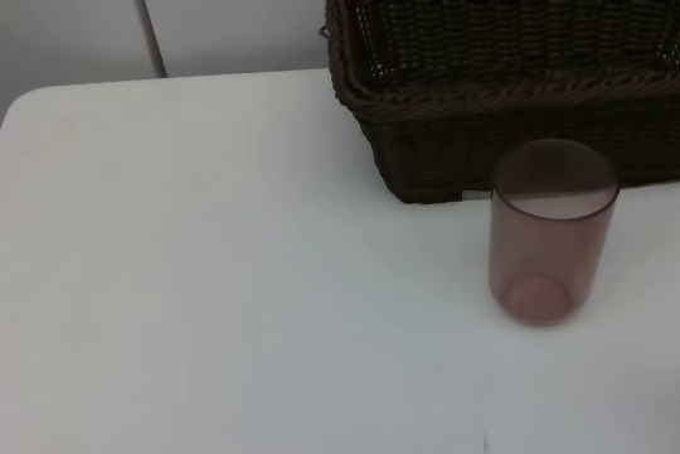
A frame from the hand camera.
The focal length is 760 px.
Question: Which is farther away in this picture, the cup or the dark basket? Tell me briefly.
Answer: That's the dark basket.

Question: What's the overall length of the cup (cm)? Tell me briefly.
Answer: I'd put the cup at 11.3 centimetres.

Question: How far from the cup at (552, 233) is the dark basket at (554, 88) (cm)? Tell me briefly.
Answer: roughly 11.4 centimetres

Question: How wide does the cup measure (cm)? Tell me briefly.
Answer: It's about 6.5 centimetres across.

